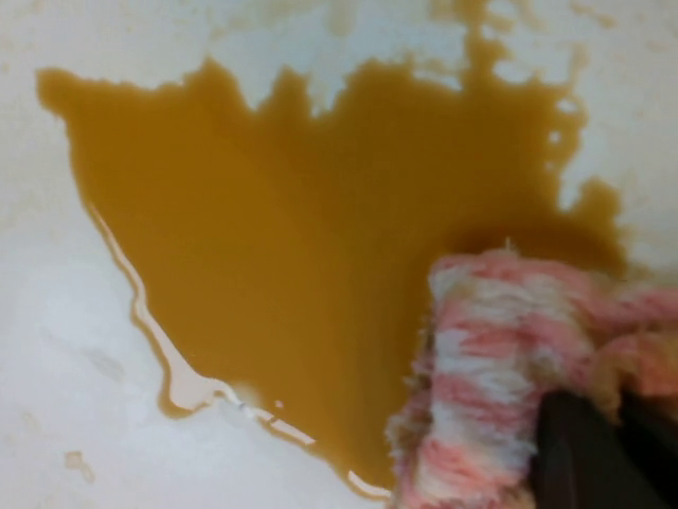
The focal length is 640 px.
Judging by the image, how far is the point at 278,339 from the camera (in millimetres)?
164

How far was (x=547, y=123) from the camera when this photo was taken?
13.1cm

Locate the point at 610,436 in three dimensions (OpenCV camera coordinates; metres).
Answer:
(0.041, 0.025, 0.094)

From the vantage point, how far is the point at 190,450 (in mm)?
182

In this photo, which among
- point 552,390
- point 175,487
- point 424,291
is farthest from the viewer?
point 175,487

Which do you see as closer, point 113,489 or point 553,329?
point 553,329

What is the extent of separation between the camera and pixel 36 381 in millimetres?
196

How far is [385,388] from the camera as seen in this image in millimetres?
156

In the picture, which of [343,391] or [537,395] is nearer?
[537,395]

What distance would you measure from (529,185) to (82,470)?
156mm

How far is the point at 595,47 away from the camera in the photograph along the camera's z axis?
12.5cm

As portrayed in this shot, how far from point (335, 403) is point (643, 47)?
104mm

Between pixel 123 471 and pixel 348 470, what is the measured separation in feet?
0.237

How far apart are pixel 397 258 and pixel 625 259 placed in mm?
47

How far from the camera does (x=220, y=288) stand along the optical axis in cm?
16.7

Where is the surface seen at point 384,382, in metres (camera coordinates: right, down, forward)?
(0.013, 0.029, 0.156)

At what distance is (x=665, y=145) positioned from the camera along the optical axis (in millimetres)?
124

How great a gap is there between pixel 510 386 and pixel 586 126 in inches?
2.13

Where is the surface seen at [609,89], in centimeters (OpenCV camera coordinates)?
(5.4, -3.4, 12.6)

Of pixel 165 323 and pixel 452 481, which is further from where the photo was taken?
pixel 165 323

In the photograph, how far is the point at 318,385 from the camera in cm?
16.2

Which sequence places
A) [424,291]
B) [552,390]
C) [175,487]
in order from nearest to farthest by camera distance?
1. [552,390]
2. [424,291]
3. [175,487]

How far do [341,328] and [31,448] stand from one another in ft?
0.380
